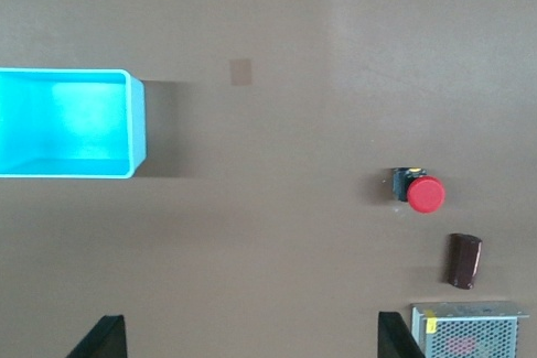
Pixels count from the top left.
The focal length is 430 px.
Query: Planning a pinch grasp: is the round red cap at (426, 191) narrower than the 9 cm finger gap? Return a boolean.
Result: true
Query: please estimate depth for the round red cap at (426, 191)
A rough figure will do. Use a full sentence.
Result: From the viewpoint of this photo, the round red cap at (426, 191) is 43 cm away.
